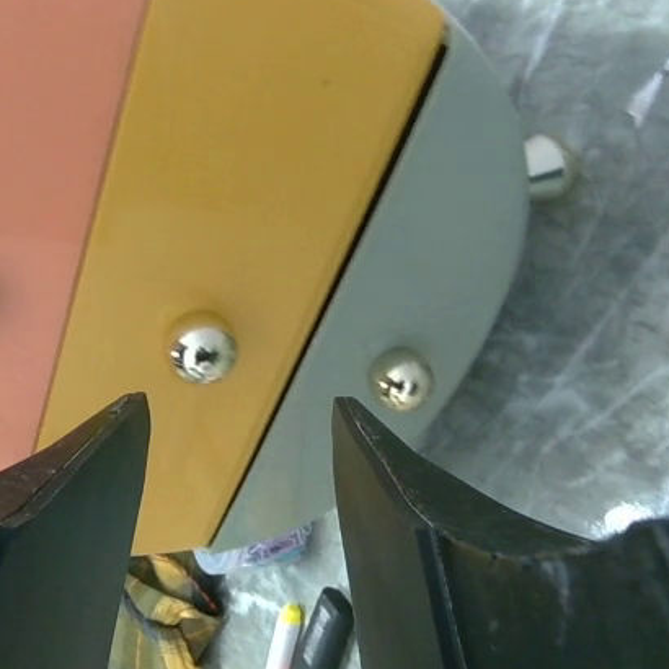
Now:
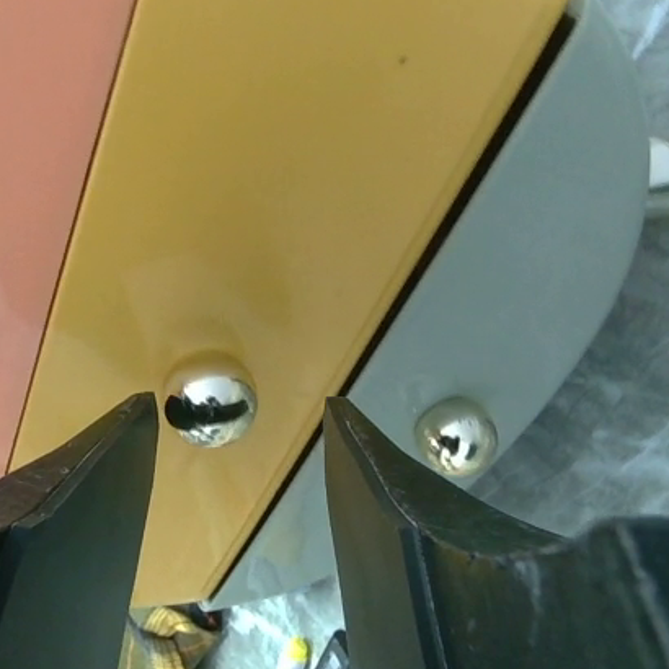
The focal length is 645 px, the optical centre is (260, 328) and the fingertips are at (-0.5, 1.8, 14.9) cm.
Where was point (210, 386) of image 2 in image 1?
[201, 336]
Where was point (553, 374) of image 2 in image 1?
[477, 327]
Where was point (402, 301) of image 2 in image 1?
[345, 266]
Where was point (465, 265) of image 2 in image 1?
[391, 235]
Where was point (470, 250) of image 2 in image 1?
[393, 224]
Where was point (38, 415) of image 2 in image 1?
[69, 365]
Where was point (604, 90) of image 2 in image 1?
[478, 97]
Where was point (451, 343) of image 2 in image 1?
[388, 300]
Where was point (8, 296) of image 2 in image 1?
[48, 265]
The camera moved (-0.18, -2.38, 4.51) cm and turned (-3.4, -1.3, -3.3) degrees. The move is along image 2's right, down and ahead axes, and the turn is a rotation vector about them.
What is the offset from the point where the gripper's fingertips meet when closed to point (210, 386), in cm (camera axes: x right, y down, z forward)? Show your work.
Same point in image 1: (201, 336)
Lens distortion: small
Without the rotation = (201, 336) rotated by (3.4, 1.3, 3.3) degrees = (216, 295)
Shift in y = 295 − 386 = -91 px
Pixels from centre = 295 − 328 = -33 px
Depth = (focal length × move down − pixels from centre × move ahead) ÷ shift = (645 × (-2.38) − (-33) × 4.51) ÷ (-91) = (-1535.1 − (-148.83)) ÷ (-91) = -1386.27 ÷ (-91) = 15.2 cm
Right of the camera = (x − centre x) × depth ÷ focal length = (210 − 260) × 15.2 ÷ 645 = -1.2 cm
Down from the camera = (y − centre y) × depth ÷ focal length = (386 − 328) × 15.2 ÷ 645 = 1.4 cm
From the fingertips = (right, down, depth) − fingertips = (-1.2, 1.4, 15.2) − (-0.5, 1.8, 14.9) = (-0.7, -0.4, 0.3) cm
Between the fingers? maybe
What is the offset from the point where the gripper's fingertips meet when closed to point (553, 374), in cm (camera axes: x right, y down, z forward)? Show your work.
Same point in image 1: (477, 327)
Lens distortion: small
Without the rotation = (477, 327) rotated by (3.4, 1.3, 3.3) degrees = (495, 302)
Shift in y = 302 − 374 = -72 px
Pixels from centre = 302 − 328 = -26 px
Depth = (focal length × move down − pixels from centre × move ahead) ÷ shift = (645 × (-2.38) − (-26) × 4.51) ÷ (-72) = (-1535.1 − (-117.26)) ÷ (-72) = -1417.84 ÷ (-72) = 19.7 cm
Right of the camera = (x − centre x) × depth ÷ focal length = (553 − 260) × 19.7 ÷ 645 = 8.9 cm
Down from the camera = (y − centre y) × depth ÷ focal length = (374 − 328) × 19.7 ÷ 645 = 1.4 cm
From the fingertips = (right, down, depth) − fingertips = (8.9, 1.4, 19.7) − (-0.5, 1.8, 14.9) = (9.4, -0.4, 4.8) cm
Between the fingers? no
